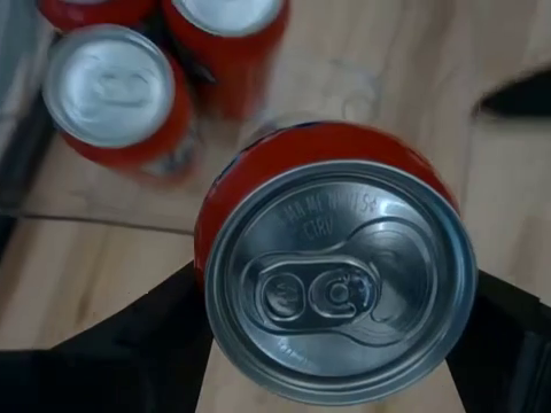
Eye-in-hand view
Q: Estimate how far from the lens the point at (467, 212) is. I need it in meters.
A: Around 0.31 m
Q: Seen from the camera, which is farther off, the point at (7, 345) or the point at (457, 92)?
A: The point at (457, 92)
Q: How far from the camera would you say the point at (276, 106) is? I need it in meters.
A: Around 0.29 m
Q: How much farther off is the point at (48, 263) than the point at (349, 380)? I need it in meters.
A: Around 0.19 m
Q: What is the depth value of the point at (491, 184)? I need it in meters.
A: Around 0.31 m
